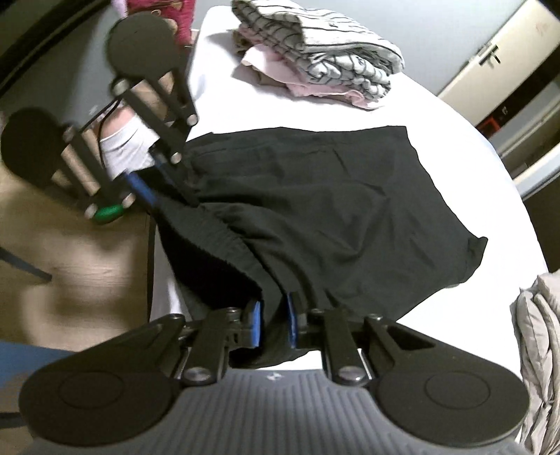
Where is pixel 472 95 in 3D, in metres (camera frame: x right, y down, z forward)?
(1.729, -1.240, 1.576)

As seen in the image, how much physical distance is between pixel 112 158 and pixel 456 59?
7.492ft

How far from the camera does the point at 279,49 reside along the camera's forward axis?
0.315 meters

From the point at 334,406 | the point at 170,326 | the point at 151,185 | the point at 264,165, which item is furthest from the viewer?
the point at 264,165

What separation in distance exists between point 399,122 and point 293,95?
26.6cm

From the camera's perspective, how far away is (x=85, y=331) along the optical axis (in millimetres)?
498

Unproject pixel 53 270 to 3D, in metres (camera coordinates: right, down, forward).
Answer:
(-0.603, 0.093, 0.511)

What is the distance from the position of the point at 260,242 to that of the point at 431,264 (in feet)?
0.737

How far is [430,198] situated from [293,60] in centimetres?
30.5

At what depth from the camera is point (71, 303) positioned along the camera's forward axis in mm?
506

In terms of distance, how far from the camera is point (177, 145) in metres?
0.161

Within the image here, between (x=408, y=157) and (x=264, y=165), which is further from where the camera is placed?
(x=408, y=157)

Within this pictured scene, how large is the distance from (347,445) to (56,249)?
2.632 feet

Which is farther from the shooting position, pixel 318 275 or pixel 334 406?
pixel 318 275

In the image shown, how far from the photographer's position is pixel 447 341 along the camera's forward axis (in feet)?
0.902

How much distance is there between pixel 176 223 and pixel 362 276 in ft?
0.581

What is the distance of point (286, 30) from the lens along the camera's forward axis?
11.39 inches

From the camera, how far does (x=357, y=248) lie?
251 mm

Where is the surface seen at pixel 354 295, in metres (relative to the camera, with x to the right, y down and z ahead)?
(0.070, 0.055, 0.229)

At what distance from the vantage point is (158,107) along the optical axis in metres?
0.139

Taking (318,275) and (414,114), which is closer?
(318,275)

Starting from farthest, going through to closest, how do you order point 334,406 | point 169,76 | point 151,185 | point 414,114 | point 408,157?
1. point 414,114
2. point 408,157
3. point 151,185
4. point 169,76
5. point 334,406

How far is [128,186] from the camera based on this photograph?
155mm
